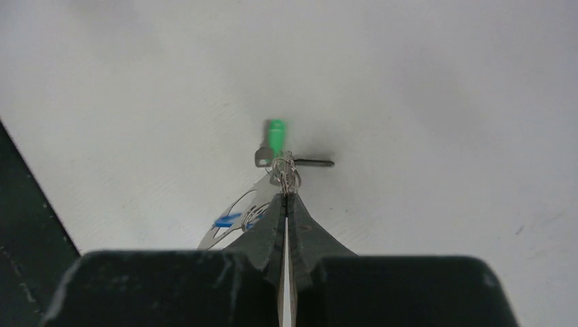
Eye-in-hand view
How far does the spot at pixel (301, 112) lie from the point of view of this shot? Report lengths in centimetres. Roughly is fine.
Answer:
approx. 33 centimetres
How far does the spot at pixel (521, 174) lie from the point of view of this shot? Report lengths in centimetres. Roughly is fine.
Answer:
approx. 31 centimetres
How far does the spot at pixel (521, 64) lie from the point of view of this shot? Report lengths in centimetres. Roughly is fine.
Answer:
approx. 32 centimetres
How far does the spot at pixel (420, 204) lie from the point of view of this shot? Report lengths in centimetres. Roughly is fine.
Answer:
approx. 31 centimetres
